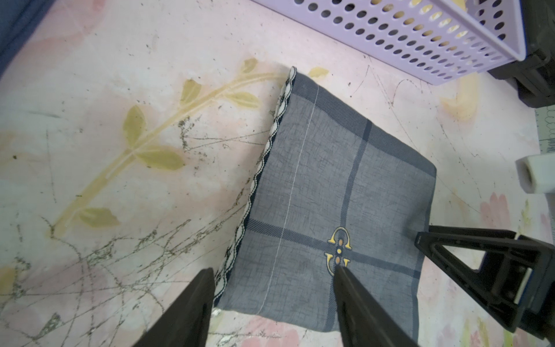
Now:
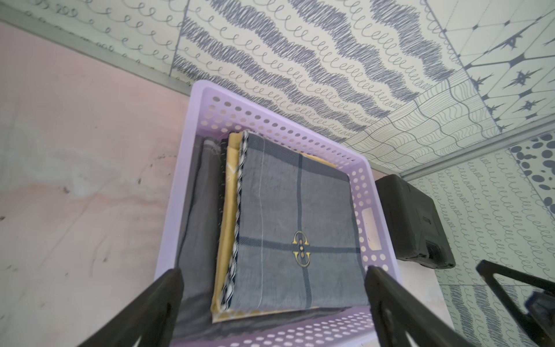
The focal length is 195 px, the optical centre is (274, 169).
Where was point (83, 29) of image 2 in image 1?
out of view
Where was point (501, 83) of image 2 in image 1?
out of view
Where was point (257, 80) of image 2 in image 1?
out of view
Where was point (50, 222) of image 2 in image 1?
out of view
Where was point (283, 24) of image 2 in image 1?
out of view
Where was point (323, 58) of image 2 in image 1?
out of view
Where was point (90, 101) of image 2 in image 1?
out of view
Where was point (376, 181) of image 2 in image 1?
out of view
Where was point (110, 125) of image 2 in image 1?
out of view
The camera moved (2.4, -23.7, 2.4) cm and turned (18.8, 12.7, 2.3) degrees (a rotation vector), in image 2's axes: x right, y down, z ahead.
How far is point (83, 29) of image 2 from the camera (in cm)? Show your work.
In image 1: out of view, so can't triangulate
Depth by eye ≈ 23.3 cm
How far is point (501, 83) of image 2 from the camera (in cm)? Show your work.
In image 1: out of view, so can't triangulate
Depth by eye ≈ 36.4 cm
